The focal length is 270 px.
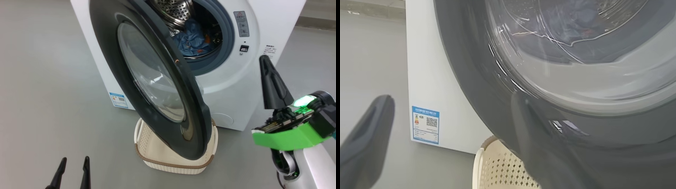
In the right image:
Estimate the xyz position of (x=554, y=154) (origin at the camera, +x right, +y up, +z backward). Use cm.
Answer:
(1.2, -1.7, -8.0)

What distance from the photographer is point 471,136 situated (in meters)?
0.649

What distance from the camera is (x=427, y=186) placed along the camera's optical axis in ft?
2.007

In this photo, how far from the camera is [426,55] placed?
1.745 feet

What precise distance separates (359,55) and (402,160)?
0.550 metres

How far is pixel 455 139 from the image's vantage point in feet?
2.158

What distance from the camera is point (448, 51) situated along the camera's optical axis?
0.491 metres

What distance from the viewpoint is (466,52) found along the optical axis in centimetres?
48.6

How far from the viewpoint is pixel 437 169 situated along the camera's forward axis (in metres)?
0.655

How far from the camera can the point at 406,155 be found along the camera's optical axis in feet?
2.195

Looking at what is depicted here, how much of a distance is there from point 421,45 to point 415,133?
247 millimetres

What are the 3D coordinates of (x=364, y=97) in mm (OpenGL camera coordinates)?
(-448, -13, -806)

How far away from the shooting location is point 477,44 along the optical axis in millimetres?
477

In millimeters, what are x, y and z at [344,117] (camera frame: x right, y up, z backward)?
(-465, -71, -726)
